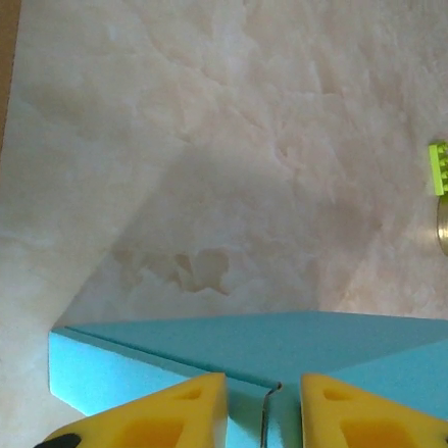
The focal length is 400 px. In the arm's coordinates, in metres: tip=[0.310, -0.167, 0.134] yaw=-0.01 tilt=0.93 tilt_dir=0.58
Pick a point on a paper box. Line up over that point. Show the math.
Paper box: pixel (296, 347)
Where the gripper would land: (258, 394)
Gap right in the image ≈ 0.042 m
Gap up in the image ≈ 0.000 m
Image right, in the arm's axes = (cos(yaw), sin(yaw)) = (cos(-0.01), sin(-0.01)) = (1.000, -0.010)
Image up, in the arm's axes = (-sin(yaw), cos(yaw)) = (0.010, 1.000)
Move = gap right * image right + gap up * image up = 0.042 * (1.000, -0.010) + 0.000 * (0.010, 1.000) = (0.042, 0.000) m
New position = tip + move = (0.310, -0.167) + (0.042, 0.000) = (0.352, -0.167) m
Distance to move = sqrt(0.042^2 + 0.000^2) = 0.042 m
Lined up before the move (within 0.02 m)? 0.042 >= 0.02, so no
